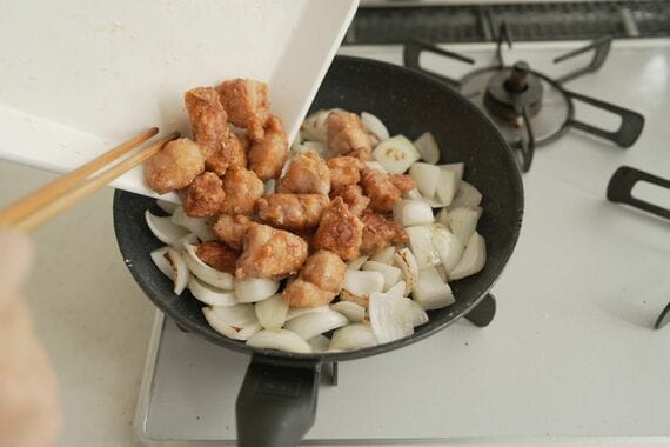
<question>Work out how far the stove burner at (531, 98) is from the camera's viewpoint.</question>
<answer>75.7 cm.</answer>
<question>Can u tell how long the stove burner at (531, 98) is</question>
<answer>19.2 cm.</answer>
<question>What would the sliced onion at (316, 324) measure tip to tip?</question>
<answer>3.7 cm.</answer>
